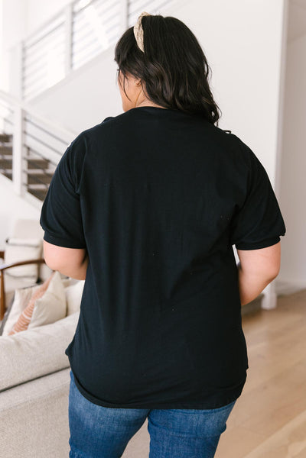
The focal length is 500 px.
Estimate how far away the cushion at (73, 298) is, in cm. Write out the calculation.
Edges: (76, 282), (70, 315)
True span ≈ 14.6 cm
Span in pixels = sqrt((76 - 70)^2 + (315 - 282)^2) = 34 px
Distance = focal length * true span / span in pixels = 500 * 14.6 / 34 = 214.7 cm
